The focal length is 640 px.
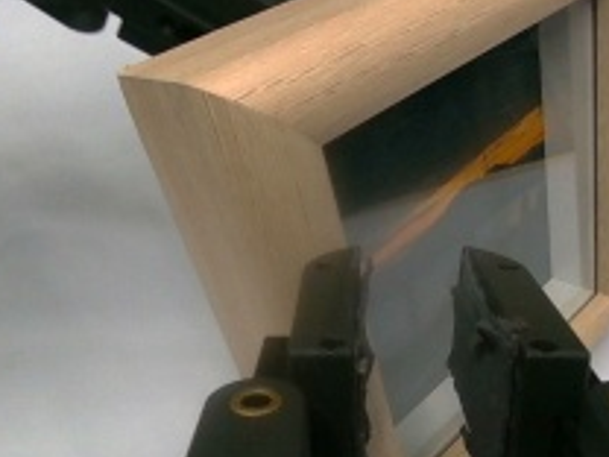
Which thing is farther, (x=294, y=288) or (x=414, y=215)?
(x=414, y=215)

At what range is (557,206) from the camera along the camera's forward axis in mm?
171

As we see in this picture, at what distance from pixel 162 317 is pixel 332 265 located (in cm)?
13.1

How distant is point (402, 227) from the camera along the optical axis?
0.120m

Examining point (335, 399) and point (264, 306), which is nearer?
point (335, 399)

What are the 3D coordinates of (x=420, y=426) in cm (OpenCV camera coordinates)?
(2.6, 4.5, 13.9)

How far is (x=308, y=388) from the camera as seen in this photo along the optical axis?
2.83 inches

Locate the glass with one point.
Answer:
[475, 200]

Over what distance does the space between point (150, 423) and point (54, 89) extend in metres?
0.179

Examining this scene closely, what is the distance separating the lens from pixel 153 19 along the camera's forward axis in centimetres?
13.1

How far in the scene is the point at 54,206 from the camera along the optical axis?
244 mm

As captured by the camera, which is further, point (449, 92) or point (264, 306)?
point (449, 92)

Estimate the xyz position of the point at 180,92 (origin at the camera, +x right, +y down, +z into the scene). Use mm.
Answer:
(-15, -16, 79)

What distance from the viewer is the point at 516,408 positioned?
7.1 centimetres

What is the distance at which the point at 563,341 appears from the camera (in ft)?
0.237

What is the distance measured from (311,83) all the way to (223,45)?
0.015 meters

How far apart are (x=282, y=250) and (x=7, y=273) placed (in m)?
0.167

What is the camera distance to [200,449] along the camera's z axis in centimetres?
6.2
